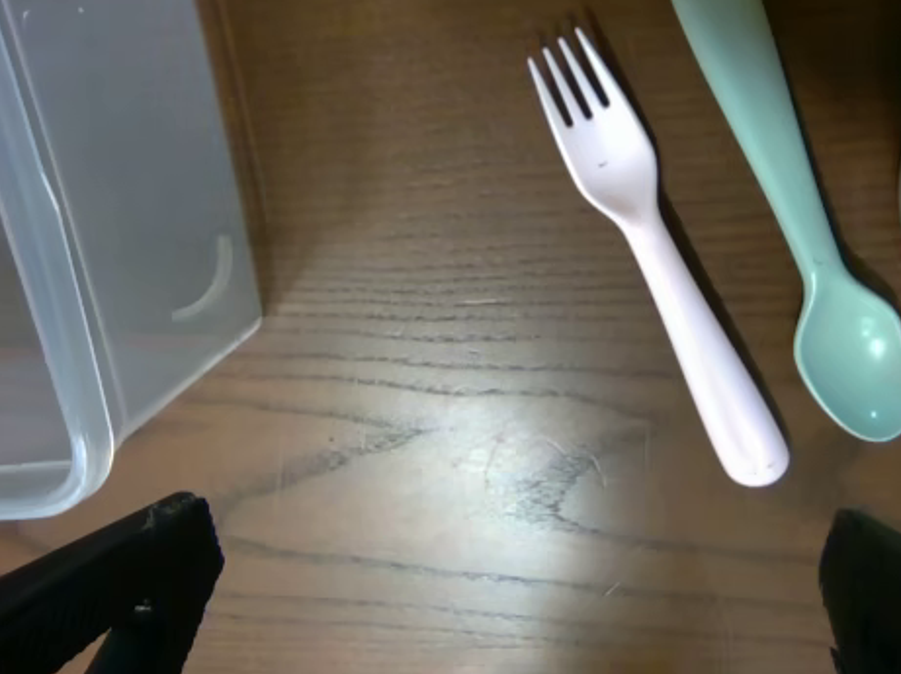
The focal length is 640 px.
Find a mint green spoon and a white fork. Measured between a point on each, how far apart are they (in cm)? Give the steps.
Mint green spoon: pixel (853, 350), depth ~ 19.8 cm
White fork: pixel (604, 145), depth ~ 19.2 cm
Gap in the image plane ~ 10.1 cm
Depth gap = 19.8 - 19.2 = 0.6 cm
Total distance = sqrt(gap in the image plane**2 + depth gap**2) = sqrt(10.1**2 + 0.6**2) = 10.1 cm
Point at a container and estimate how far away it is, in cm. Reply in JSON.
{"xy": [75, 297], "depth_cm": 13.1}
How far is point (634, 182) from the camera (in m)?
0.195
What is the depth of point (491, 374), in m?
0.225
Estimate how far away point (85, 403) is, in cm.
13.3
